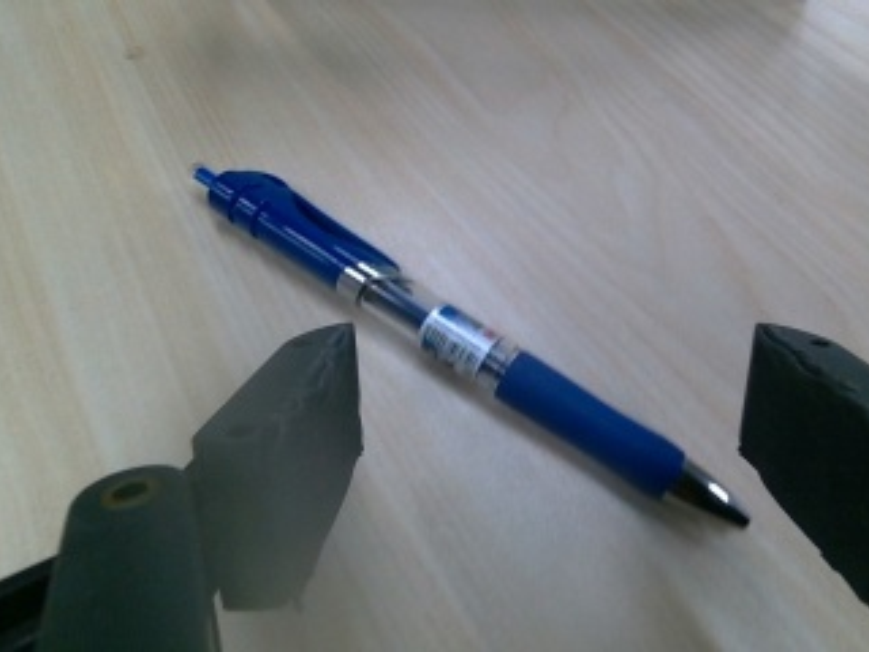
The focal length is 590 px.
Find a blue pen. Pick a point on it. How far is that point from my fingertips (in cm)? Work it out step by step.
Where the fingertips would meet: at (548, 360), depth ≈ 11.2 cm
Blue pen: at (251, 196), depth ≈ 14.3 cm
Forward = object depth - fingertip depth = 14.3 - 11.2 = 3.1 cm
Right of the fingertips ≈ -7.0 cm
Down from the fingertips ≈ -3.8 cm
Straight-line distance = √(forward² + right² + down²) = √(3.1² + (-7.0)² + (-3.8)²) = 8.5 cm
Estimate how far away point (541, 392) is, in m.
0.121
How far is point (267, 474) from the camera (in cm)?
6.4
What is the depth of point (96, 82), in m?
0.173
